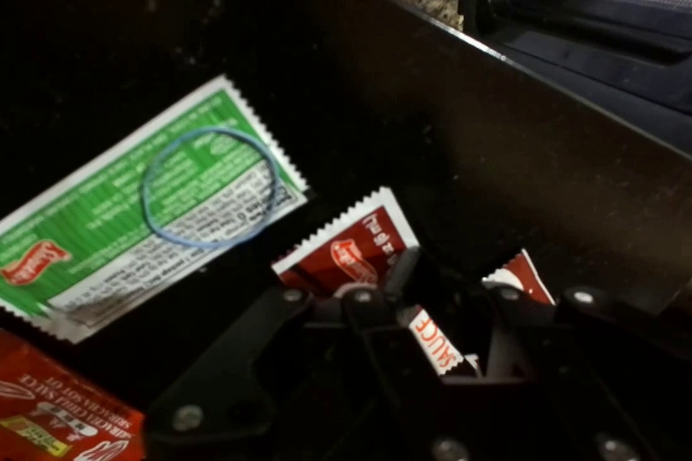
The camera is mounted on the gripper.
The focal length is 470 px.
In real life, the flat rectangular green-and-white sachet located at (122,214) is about nine centimetres long.
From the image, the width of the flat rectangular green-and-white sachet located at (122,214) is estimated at four centimetres.
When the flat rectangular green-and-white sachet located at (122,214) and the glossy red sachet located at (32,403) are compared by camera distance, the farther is the glossy red sachet.
